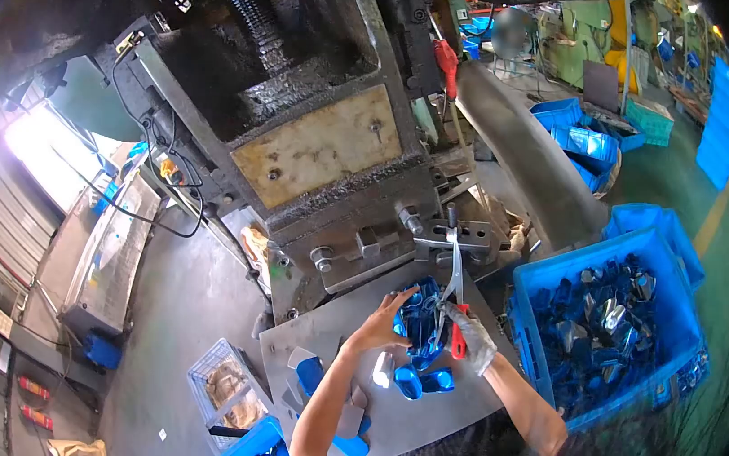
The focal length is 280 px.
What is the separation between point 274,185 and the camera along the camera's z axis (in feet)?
1.12

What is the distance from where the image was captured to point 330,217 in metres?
0.39

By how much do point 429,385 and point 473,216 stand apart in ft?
1.29

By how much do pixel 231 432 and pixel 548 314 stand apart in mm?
941

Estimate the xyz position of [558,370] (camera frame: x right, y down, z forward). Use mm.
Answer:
(404, 282, 410)

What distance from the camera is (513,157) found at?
1375 millimetres

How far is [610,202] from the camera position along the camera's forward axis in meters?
1.27

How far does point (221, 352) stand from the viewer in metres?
1.41

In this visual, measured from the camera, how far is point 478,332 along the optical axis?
37.5 centimetres

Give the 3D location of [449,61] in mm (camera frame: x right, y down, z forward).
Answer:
(143, -277, 386)

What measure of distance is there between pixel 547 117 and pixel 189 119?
2302mm

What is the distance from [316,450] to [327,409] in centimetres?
6.6

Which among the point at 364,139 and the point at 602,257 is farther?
the point at 602,257

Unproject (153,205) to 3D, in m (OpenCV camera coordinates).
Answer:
(-2.946, -0.371, 3.058)

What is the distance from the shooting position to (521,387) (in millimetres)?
317

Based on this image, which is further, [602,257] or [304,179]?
[602,257]

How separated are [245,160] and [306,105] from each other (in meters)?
0.10

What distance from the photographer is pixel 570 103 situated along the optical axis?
1.60m

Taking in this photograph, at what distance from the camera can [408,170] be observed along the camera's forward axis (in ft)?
1.26

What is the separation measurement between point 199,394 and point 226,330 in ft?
1.75
